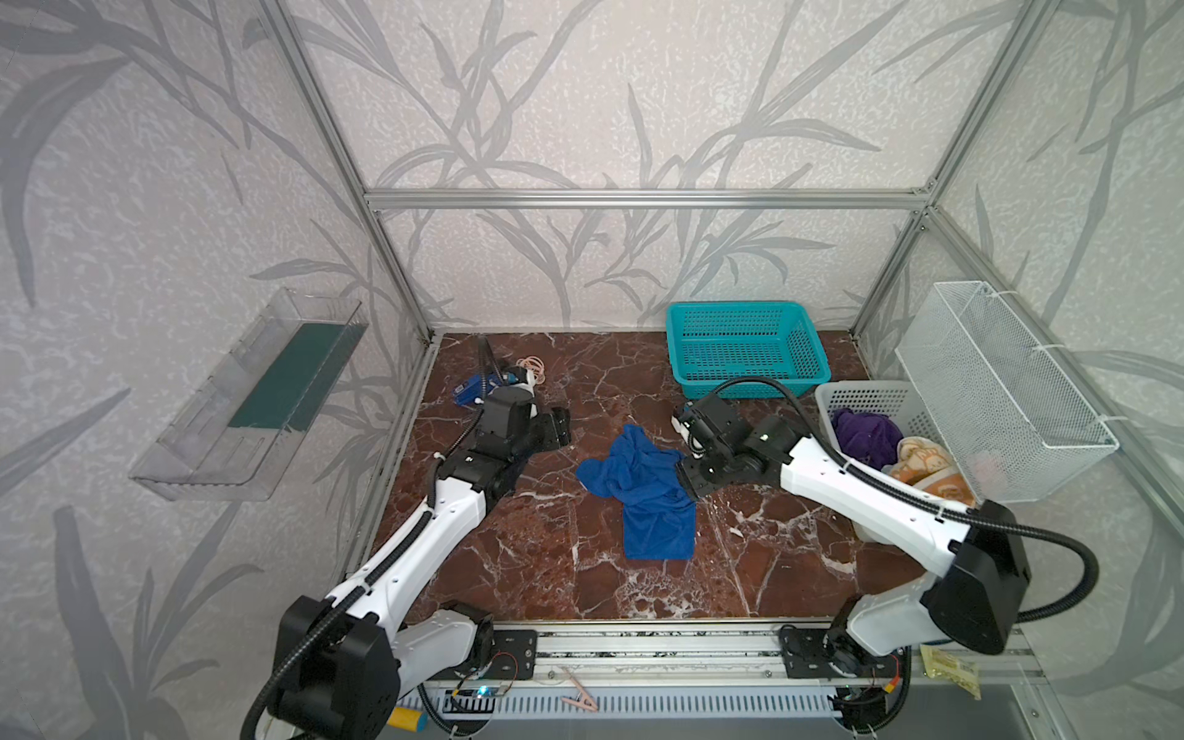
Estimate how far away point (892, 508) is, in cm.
46.8
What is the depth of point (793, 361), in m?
1.16
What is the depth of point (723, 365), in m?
1.17
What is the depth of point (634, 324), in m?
1.29
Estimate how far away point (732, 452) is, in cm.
60.1
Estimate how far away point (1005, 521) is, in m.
0.43
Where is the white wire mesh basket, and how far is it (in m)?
(1007, 433), 0.785 m
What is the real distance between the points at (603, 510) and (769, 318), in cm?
65.4
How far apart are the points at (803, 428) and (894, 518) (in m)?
0.14
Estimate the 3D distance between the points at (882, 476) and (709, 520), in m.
0.47
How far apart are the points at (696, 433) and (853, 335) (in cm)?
84.7
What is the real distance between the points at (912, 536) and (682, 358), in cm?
76.9
